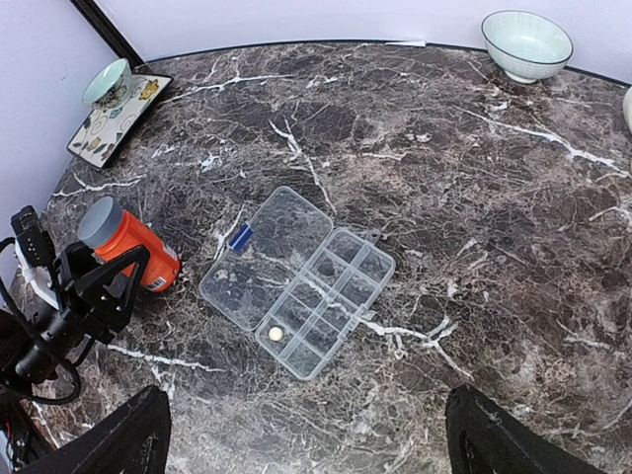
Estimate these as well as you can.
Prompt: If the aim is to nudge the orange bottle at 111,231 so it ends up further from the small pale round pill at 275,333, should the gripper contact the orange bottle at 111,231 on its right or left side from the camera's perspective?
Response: Right.

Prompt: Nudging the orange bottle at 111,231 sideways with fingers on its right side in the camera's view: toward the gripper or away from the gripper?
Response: Away from the gripper.

